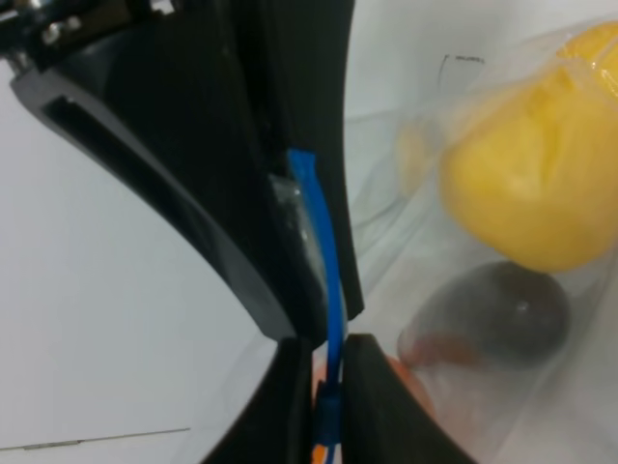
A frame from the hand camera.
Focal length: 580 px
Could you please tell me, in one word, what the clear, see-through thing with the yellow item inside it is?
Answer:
Bag
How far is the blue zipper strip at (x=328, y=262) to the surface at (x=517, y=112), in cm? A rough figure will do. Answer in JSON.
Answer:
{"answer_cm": 8}
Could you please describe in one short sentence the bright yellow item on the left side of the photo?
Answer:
The bright yellow item is actually on the right side of the photo, not the left.
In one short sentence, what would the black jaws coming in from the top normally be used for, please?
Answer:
They are normally used for gripping and holding objects.
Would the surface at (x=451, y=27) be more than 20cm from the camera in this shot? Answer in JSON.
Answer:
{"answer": true}
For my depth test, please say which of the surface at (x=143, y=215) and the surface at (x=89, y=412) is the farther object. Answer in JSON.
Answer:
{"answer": "surface at (x=89, y=412)"}
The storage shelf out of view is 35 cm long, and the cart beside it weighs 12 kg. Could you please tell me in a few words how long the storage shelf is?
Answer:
35 cm long
